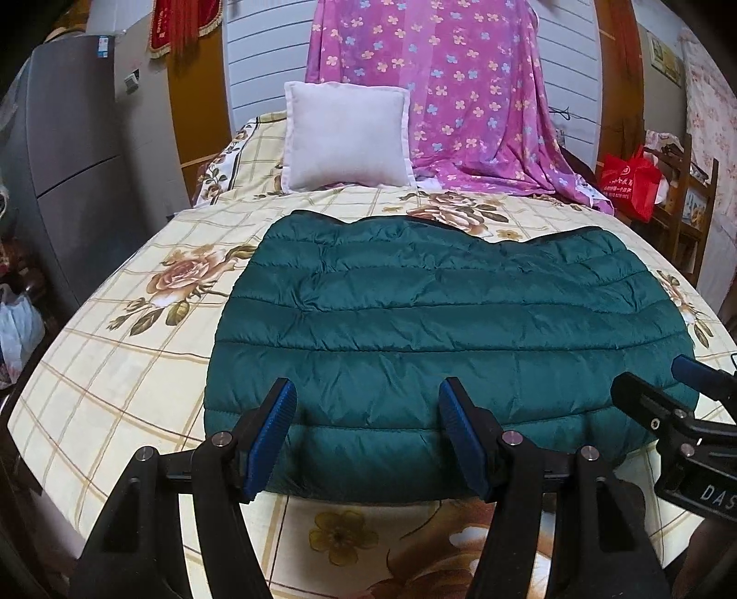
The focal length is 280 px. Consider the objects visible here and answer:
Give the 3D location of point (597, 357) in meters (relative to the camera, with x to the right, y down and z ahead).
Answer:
(0.157, 0.033, 0.145)

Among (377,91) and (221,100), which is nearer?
(377,91)

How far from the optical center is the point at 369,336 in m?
0.170

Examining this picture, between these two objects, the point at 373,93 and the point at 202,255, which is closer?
the point at 202,255

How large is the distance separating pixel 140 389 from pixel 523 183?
46.43 inches

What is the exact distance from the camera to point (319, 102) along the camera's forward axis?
691 mm

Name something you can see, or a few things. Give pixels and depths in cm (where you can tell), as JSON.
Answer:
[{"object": "green quilted jacket", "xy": [436, 331], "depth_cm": 16.6}, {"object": "floral bedsheet", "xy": [115, 368]}]

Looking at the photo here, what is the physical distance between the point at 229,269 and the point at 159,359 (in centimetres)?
19.8

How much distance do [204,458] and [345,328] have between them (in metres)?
0.123

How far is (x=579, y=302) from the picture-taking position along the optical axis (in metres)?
0.186

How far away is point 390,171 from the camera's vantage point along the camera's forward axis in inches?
31.62

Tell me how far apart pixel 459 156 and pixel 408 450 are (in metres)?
1.085

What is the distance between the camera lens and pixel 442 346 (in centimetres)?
15.9

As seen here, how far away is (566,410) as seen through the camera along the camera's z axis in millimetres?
128

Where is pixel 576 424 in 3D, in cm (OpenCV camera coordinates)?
(12.4, 6.9, 12.4)

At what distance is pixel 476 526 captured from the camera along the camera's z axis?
0.474ft

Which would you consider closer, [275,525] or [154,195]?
[275,525]

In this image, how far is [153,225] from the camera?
1.316 m
